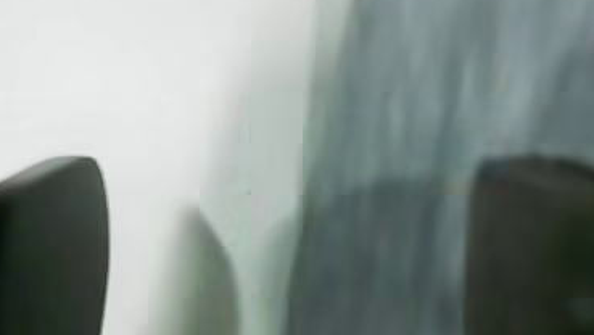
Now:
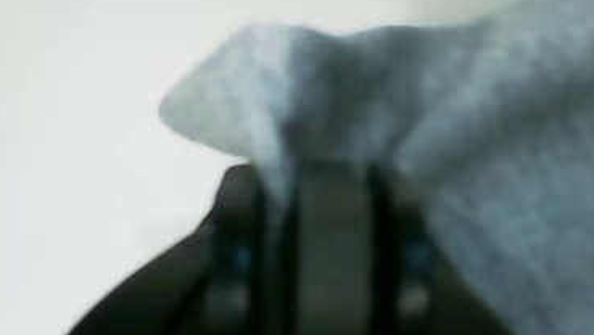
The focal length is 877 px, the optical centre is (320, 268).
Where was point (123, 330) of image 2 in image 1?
on the gripper
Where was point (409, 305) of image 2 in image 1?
on the gripper
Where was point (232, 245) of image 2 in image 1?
on the gripper
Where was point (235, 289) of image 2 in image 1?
on the gripper
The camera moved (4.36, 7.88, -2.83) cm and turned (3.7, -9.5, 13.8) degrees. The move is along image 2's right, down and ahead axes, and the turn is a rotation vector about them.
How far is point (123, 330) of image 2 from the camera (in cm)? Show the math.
Same point in image 1: it moves with the camera, so can't triangulate
Estimated depth ≈ 9.1 cm
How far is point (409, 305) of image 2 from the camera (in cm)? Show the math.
Same point in image 1: it moves with the camera, so can't triangulate
Estimated depth ≈ 9.5 cm
